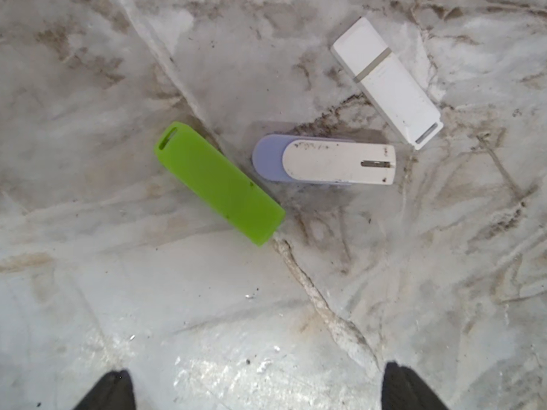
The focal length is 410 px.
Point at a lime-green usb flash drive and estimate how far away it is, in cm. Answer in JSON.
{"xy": [192, 158], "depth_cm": 16.0}
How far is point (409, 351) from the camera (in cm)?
17.5
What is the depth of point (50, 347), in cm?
16.6
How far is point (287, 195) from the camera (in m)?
0.171
